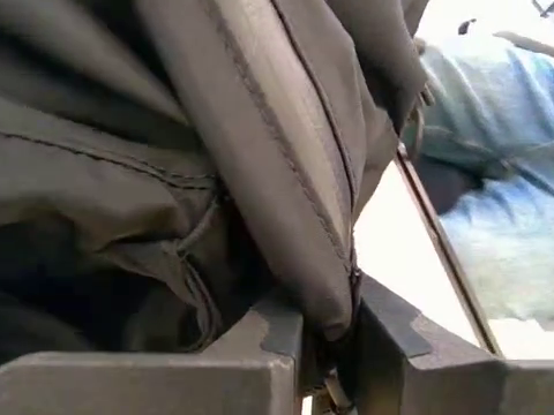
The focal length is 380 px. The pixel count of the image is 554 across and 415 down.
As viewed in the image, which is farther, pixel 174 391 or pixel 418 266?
pixel 418 266

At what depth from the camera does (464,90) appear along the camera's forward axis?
1.958 feet

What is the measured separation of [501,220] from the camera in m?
0.441

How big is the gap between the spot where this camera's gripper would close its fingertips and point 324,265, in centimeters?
3.2

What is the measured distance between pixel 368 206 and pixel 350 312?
0.168 metres

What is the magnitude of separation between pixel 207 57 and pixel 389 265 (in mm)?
182

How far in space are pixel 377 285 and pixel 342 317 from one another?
0.012 metres

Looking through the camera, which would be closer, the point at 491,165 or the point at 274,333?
the point at 274,333

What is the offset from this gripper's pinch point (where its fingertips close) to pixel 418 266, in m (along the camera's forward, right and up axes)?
(0.125, 0.078, -0.017)

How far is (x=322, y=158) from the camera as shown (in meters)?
0.085

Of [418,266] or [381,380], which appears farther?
[418,266]

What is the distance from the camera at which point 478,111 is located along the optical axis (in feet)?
1.937

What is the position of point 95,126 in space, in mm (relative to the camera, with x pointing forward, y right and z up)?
(86, -42, 19)

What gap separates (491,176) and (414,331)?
2.088ft

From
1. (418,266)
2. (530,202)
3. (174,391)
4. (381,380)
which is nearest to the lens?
(174,391)

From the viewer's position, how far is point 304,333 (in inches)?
3.12

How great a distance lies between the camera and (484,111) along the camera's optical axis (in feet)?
1.936

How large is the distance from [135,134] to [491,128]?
634mm

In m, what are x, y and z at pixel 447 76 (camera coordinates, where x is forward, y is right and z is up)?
(0.612, 0.281, 0.216)

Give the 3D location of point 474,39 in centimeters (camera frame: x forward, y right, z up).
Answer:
(65.4, 35.0, 29.7)

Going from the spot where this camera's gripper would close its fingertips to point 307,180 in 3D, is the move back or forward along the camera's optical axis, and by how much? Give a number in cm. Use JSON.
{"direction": "back", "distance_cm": 3.1}

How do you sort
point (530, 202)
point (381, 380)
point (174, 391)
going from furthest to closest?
point (530, 202) > point (381, 380) > point (174, 391)

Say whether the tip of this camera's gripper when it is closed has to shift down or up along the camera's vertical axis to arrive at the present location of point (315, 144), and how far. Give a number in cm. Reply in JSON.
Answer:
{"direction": "up", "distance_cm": 3.4}

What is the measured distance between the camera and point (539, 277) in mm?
413

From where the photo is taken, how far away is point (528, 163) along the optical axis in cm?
54.1

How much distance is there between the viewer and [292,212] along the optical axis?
0.078m

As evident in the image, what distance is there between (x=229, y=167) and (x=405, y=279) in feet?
0.593
